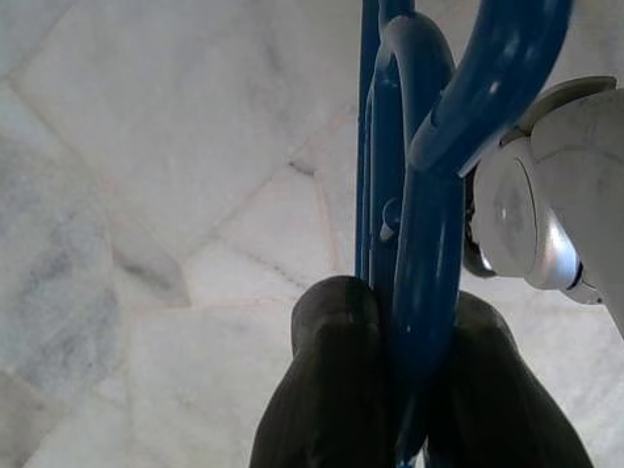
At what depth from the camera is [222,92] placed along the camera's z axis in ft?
2.044

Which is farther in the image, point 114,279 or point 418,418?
point 114,279

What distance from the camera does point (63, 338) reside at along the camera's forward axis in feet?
2.475

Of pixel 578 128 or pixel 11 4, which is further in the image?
pixel 11 4

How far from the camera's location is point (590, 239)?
0.185 m

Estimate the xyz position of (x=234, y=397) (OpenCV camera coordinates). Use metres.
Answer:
(-0.103, 0.221, 0.718)

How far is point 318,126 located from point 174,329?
1.082 ft

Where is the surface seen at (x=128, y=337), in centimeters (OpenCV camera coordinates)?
(-24.8, 14.1, 73.1)

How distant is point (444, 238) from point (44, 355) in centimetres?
82.6

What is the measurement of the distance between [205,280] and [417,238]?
64.1 centimetres

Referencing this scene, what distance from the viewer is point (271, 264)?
0.663m

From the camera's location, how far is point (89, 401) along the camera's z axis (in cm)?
77.0

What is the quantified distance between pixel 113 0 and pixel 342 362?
2.177 ft

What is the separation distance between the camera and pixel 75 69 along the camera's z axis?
0.649 m

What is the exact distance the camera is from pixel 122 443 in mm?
775

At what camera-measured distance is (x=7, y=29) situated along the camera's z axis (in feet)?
2.144

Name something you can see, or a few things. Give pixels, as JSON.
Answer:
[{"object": "blue plastic hanger", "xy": [431, 226]}]
